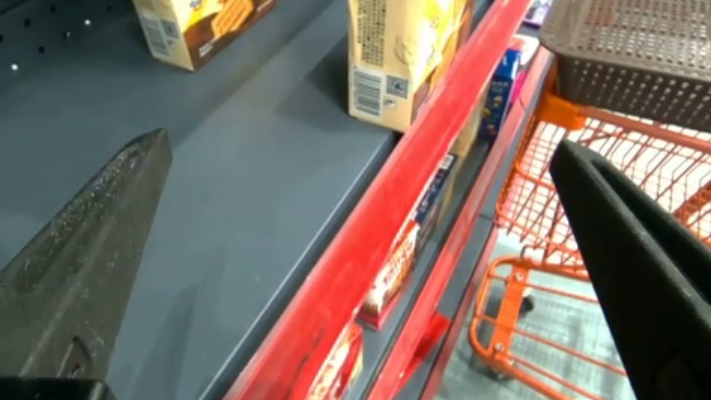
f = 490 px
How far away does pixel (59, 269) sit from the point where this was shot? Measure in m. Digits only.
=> 0.080
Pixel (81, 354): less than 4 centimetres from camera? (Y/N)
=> N
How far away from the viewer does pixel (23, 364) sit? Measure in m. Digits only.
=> 0.066
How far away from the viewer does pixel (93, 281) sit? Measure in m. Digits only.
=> 0.085
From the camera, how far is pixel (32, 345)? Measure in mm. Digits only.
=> 68
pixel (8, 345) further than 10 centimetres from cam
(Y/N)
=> N
